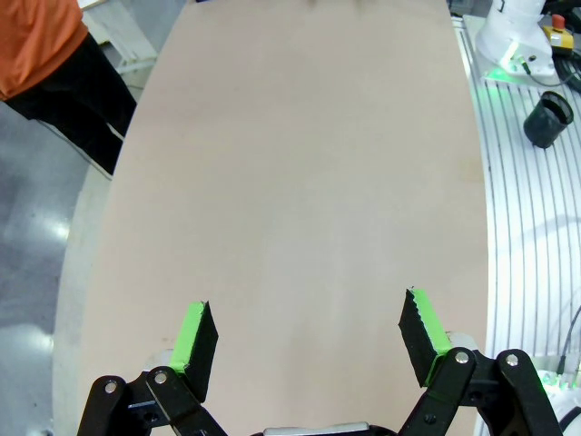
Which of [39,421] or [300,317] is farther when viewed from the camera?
[39,421]

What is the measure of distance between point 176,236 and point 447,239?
391 millimetres

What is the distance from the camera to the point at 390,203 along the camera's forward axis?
17.08 inches

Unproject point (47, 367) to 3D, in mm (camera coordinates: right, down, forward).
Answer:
(-1434, 854, 1429)

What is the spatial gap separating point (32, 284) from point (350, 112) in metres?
2.165

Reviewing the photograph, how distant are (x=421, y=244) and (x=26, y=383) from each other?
2354mm

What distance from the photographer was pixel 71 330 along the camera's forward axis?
1.460 m

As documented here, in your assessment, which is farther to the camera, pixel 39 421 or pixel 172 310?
pixel 39 421

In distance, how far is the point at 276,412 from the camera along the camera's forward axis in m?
0.379

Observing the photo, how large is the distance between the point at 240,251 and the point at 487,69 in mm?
705

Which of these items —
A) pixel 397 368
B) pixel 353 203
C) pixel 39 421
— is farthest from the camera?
pixel 39 421

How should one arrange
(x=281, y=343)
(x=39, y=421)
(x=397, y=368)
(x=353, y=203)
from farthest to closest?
(x=39, y=421) → (x=353, y=203) → (x=281, y=343) → (x=397, y=368)

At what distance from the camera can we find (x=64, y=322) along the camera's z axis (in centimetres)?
148.7

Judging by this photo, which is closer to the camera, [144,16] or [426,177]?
[426,177]

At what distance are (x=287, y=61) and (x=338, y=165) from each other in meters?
0.238

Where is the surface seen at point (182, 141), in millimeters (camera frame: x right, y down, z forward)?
(-187, -141, 538)

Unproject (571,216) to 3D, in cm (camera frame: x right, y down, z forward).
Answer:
(57.1, -1.3, 49.2)

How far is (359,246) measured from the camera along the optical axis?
1.395 ft

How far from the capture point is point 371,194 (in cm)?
44.3

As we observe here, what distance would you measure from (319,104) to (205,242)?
28.0 cm

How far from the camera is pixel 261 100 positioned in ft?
1.740

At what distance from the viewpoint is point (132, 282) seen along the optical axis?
0.476 metres

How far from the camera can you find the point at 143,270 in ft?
1.568
